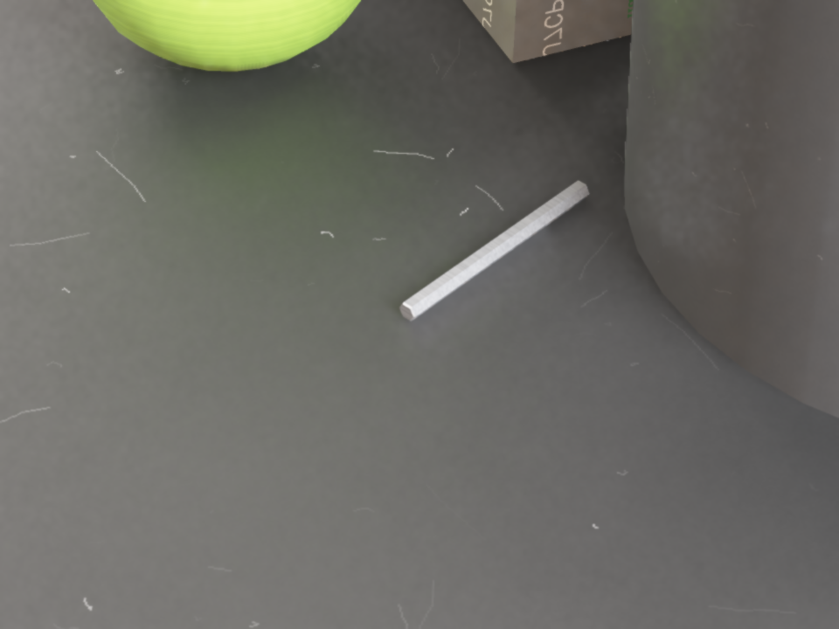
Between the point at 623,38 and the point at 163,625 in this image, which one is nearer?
the point at 163,625

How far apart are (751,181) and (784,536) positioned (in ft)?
0.265

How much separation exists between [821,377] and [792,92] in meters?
0.077

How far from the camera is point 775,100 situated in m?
0.664

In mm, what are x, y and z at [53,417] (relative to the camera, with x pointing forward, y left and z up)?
(698, 85, -24)

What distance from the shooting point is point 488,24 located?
32.23 inches

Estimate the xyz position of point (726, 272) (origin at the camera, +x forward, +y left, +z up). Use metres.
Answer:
(0.707, -0.072, 0.010)

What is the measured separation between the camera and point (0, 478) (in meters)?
0.682

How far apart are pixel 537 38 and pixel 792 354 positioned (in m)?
0.145

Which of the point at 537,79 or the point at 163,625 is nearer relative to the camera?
the point at 163,625

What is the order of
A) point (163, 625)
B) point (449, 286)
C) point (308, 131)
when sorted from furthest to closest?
point (308, 131)
point (449, 286)
point (163, 625)

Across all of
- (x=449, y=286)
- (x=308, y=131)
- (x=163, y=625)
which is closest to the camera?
(x=163, y=625)

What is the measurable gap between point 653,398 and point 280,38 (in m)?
0.144

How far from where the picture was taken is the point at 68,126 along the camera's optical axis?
78.4 centimetres

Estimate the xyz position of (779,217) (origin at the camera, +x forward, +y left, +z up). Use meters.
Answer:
(0.682, -0.081, 0.022)

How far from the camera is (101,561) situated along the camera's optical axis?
0.663m

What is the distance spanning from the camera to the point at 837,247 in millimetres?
675

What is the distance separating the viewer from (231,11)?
2.501ft

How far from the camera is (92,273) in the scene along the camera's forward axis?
73.9 centimetres

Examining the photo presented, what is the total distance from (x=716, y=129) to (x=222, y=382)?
130 mm

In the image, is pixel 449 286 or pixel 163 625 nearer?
pixel 163 625

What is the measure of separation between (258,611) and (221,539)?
0.078ft

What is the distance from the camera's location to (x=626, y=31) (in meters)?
0.820
